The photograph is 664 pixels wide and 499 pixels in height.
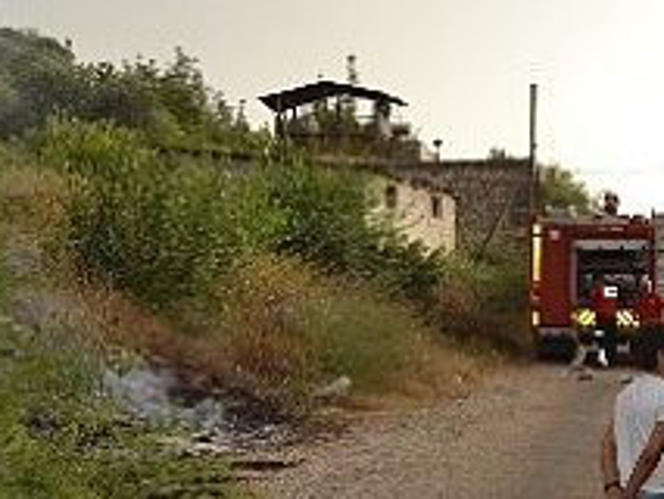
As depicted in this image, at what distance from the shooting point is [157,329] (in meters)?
17.5

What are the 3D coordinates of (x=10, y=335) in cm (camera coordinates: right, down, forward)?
(-135, 36, 679)

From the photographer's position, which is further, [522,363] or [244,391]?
[522,363]

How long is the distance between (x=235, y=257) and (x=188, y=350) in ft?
8.44

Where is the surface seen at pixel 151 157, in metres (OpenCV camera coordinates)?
(-2.29, -1.16, 20.43)

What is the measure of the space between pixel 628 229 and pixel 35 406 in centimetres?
2272

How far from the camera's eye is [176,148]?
27133 millimetres

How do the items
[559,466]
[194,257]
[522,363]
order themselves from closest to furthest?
[559,466] → [194,257] → [522,363]

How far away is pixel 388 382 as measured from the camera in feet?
67.7

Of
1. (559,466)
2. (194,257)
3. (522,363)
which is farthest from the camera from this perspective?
(522,363)

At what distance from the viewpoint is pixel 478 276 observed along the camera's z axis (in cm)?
3318

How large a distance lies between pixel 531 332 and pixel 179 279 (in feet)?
44.9

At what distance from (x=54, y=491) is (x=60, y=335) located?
5.21ft

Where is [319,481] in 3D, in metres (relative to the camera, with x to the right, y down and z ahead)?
(-0.10, 1.89, 13.10)

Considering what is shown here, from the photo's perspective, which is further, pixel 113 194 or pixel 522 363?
pixel 522 363

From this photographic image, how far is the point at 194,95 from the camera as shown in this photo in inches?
1890

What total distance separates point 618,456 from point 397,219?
2521 centimetres

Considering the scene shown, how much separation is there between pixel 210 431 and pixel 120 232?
4560 mm

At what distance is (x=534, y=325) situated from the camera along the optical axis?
29.3 m

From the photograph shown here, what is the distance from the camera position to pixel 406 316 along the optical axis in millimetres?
25549

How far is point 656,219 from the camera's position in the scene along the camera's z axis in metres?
28.3

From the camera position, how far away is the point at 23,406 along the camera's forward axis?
6.48m
